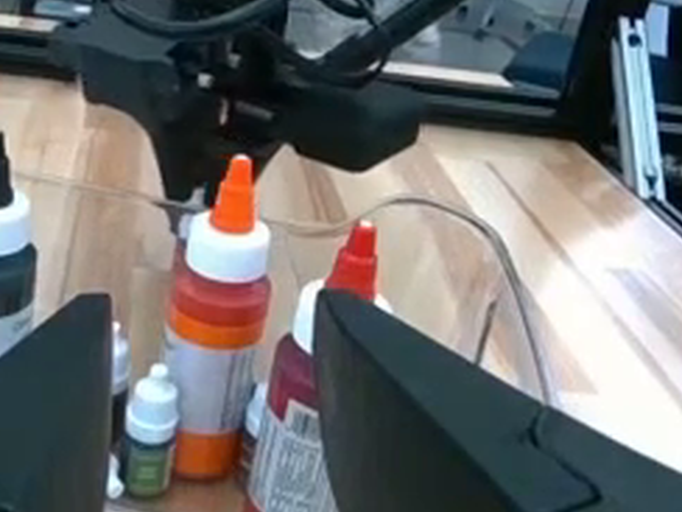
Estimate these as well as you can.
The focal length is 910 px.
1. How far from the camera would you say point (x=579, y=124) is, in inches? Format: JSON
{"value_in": 33.2}
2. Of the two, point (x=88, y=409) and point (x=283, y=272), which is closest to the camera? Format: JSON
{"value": "point (x=88, y=409)"}
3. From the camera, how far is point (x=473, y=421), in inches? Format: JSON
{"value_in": 3.1}
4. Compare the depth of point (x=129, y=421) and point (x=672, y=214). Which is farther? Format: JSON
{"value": "point (x=672, y=214)"}
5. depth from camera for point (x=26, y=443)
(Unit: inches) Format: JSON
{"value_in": 2.6}
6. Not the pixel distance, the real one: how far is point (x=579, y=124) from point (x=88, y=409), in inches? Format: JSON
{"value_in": 31.7}
